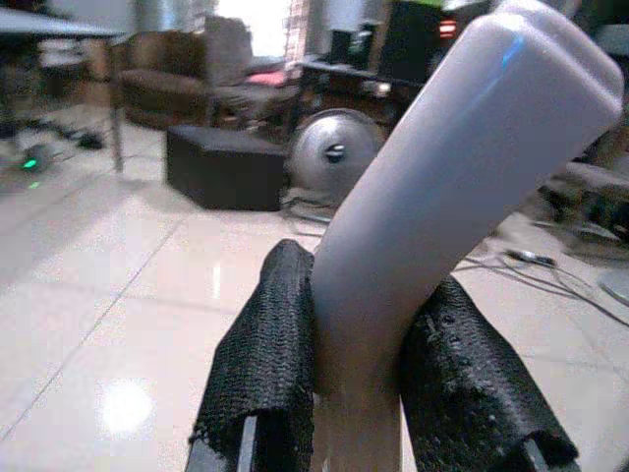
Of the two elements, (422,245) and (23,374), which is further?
(23,374)

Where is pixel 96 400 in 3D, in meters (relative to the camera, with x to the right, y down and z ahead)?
(-0.467, 0.362, 0.853)

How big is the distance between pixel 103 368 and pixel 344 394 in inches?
40.31

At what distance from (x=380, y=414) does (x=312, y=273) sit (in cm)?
3.2

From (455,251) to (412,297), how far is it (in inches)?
0.42

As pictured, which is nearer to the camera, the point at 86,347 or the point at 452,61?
the point at 452,61

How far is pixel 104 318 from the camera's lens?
1071 mm

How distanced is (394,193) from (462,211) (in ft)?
0.036

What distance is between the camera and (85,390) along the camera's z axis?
86.9 cm

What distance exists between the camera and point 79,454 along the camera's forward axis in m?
0.757

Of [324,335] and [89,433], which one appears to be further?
[89,433]

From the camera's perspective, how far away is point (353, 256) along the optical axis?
6.9cm

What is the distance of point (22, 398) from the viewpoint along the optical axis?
83.7cm

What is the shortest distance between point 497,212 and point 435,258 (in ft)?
0.040

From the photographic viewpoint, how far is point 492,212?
0.063m

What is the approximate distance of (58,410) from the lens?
82.4 centimetres

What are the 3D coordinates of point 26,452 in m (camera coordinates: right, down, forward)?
(-0.539, 0.413, 0.748)

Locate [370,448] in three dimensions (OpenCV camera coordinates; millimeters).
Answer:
(12, 46, 83)

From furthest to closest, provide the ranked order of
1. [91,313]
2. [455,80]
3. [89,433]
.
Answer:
[91,313] → [89,433] → [455,80]

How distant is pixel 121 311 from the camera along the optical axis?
1.103 m

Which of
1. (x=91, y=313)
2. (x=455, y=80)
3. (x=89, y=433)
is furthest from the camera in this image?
(x=91, y=313)

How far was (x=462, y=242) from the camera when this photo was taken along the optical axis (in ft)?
0.213

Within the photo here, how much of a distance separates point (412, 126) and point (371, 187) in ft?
0.039
